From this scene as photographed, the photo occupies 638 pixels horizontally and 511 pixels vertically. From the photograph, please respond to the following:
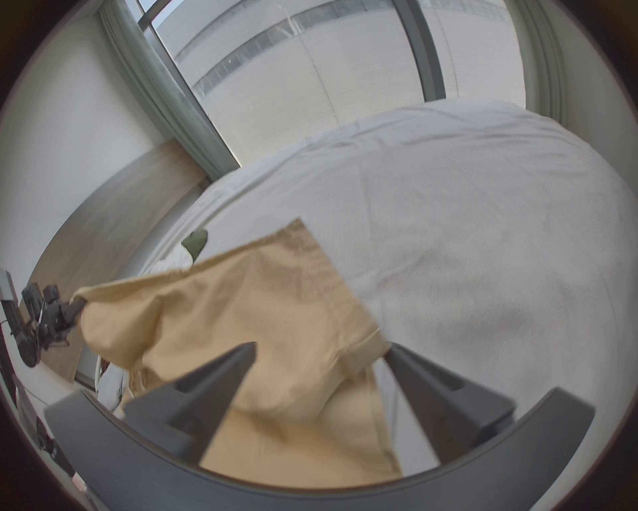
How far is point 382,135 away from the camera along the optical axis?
393 mm

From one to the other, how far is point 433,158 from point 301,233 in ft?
0.846

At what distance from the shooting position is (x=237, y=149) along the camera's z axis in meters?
1.041

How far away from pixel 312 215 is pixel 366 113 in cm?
100.6

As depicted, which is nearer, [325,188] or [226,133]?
[325,188]

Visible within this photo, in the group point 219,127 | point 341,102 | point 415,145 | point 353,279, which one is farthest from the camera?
point 219,127

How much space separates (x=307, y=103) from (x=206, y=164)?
2.665 feet

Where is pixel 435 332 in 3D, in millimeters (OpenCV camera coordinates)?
(82, 54, 101)

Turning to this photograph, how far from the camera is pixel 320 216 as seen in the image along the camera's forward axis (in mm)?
253

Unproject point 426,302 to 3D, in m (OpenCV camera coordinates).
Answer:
(0.083, 0.036, 0.116)

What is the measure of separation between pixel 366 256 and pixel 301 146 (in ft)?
2.245

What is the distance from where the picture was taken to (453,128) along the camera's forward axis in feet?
0.954

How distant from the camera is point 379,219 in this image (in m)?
0.198

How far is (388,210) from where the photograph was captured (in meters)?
0.201

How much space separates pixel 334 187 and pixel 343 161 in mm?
119

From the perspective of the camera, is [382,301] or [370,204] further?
[370,204]

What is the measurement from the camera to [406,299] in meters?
0.126

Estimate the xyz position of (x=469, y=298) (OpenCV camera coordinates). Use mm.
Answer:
(113, 31, 100)

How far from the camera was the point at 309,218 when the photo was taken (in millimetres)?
259

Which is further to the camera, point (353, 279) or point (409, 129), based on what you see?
point (409, 129)

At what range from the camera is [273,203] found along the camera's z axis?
353 millimetres

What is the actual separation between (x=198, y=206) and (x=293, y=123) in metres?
0.754

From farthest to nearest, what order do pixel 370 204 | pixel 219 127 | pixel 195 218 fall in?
pixel 219 127
pixel 195 218
pixel 370 204
